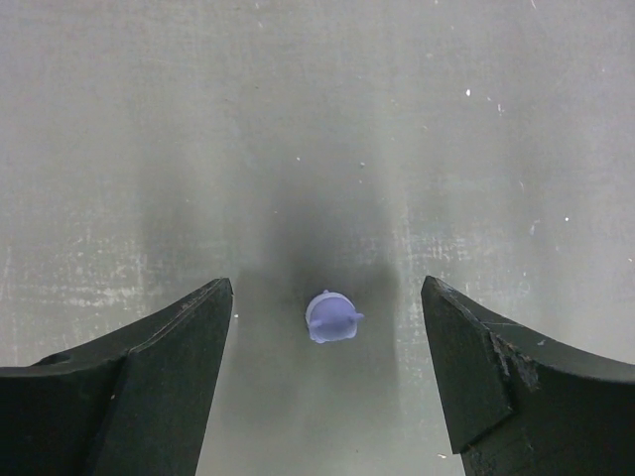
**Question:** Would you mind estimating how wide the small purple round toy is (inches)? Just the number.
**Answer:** 0.8

